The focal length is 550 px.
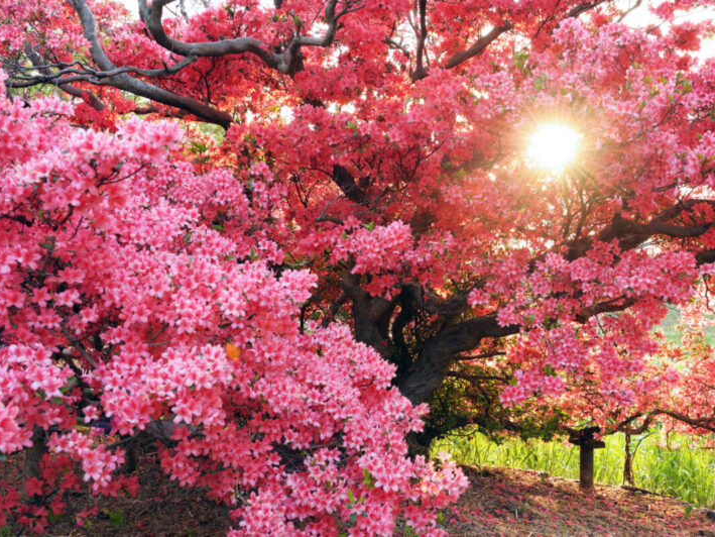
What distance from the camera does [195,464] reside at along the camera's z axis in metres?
2.72

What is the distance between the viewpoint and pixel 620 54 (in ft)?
13.1

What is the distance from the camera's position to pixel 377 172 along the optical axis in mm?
4577

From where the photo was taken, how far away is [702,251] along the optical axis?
4.73 metres

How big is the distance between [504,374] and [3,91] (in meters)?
4.98

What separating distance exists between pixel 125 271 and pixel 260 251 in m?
1.15

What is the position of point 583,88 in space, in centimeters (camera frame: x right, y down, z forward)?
(146, -116, 353)

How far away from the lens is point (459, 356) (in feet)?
19.2

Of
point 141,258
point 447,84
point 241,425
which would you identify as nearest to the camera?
point 141,258

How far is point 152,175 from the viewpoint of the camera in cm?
379

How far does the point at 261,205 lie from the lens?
12.9 ft

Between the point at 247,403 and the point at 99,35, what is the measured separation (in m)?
4.81

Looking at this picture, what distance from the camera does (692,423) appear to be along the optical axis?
6299 millimetres

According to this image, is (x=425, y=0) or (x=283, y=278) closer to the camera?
(x=283, y=278)

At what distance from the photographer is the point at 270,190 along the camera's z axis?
3.99 metres

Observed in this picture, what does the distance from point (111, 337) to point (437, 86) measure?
3061 millimetres

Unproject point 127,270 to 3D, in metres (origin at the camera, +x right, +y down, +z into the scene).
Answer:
(-1.07, 0.01, 2.56)

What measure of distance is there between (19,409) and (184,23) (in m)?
5.05

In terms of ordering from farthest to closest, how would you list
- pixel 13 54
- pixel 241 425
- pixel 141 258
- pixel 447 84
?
pixel 13 54 → pixel 447 84 → pixel 241 425 → pixel 141 258

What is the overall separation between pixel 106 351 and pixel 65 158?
1.35 meters

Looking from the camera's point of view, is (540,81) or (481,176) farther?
(481,176)

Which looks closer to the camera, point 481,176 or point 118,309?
point 118,309

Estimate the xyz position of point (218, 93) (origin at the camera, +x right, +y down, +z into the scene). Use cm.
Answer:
(-152, -191, 599)
